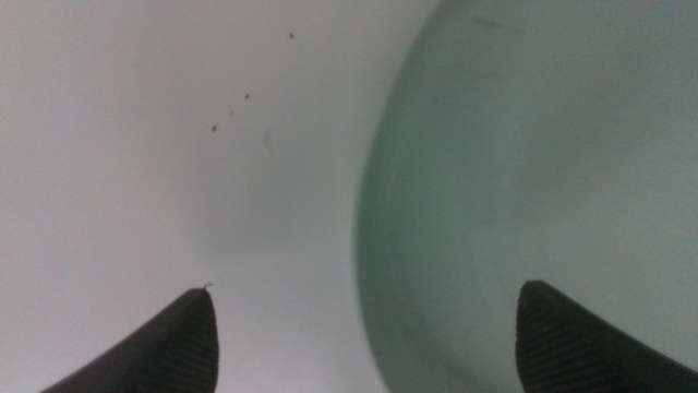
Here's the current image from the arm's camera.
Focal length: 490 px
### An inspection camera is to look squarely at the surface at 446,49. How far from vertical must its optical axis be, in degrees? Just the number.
1

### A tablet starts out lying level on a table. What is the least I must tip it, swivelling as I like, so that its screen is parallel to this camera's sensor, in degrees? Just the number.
19

